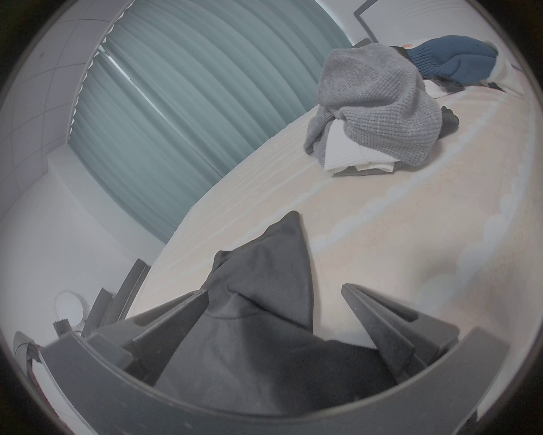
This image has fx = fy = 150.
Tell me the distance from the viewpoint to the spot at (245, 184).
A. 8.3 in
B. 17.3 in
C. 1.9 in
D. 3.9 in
B
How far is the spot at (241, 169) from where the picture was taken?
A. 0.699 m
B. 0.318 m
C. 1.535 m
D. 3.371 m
A
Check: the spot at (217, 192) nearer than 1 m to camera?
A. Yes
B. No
A
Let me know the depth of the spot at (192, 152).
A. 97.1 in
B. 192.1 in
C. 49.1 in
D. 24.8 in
C
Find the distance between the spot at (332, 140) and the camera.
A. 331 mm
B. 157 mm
B
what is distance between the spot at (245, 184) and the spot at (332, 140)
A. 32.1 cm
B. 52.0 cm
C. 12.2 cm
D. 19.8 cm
A
